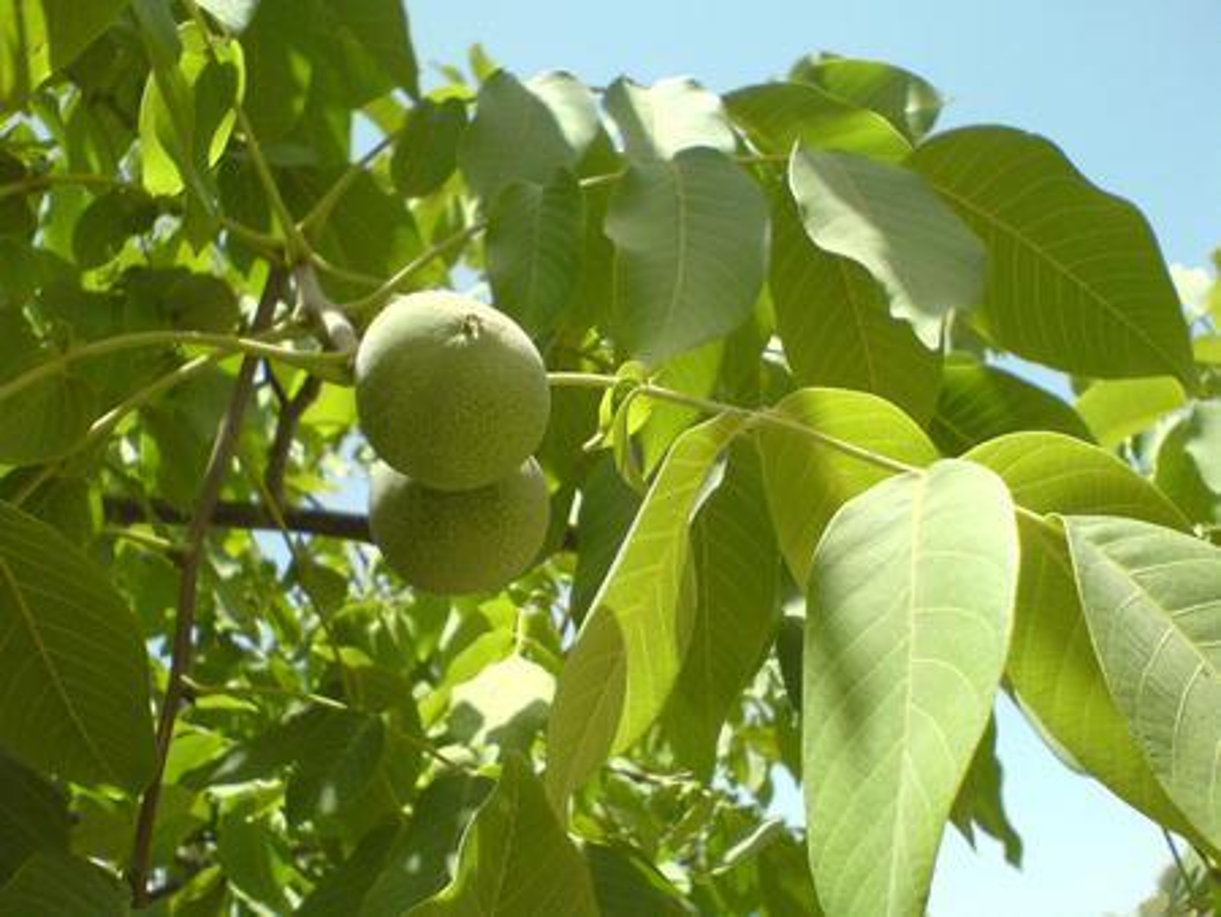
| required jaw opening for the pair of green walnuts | 4.2 cm |
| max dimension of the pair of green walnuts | 7.4 cm |
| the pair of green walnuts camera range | 57.4 cm |
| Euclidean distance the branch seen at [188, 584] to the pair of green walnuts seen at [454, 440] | 15.4 cm |
